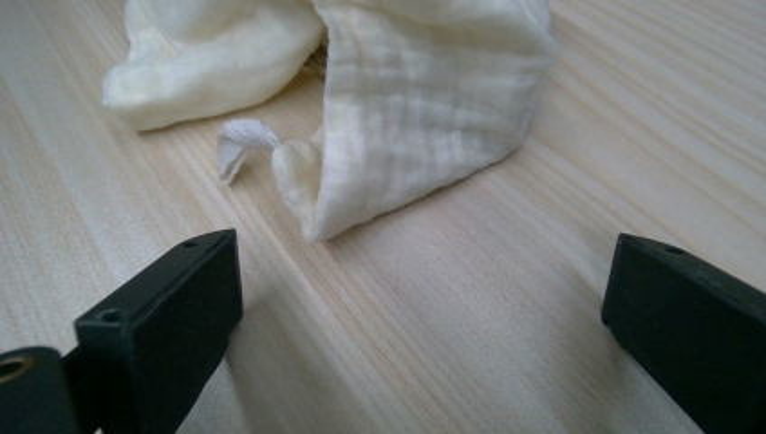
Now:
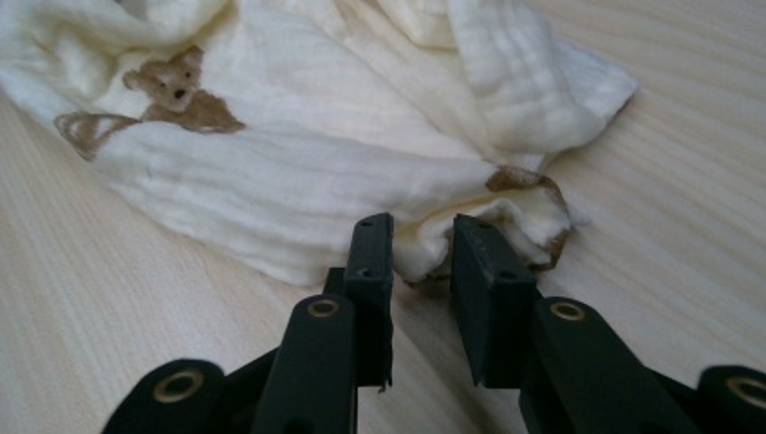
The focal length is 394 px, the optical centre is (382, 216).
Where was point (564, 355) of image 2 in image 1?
on the gripper
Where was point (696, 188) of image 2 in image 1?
out of view
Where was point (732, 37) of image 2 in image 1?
out of view
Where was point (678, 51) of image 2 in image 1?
out of view
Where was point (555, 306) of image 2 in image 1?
on the gripper
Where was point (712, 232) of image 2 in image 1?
out of view
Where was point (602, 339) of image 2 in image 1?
on the gripper
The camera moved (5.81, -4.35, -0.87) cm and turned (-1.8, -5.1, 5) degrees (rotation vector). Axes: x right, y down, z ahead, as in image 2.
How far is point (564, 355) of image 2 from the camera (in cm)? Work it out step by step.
In image 1: it moves with the camera, so can't triangulate
Depth by eye ≈ 5.8 cm
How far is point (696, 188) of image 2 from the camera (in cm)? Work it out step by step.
In image 1: out of view, so can't triangulate
Depth by eye ≈ 12.1 cm
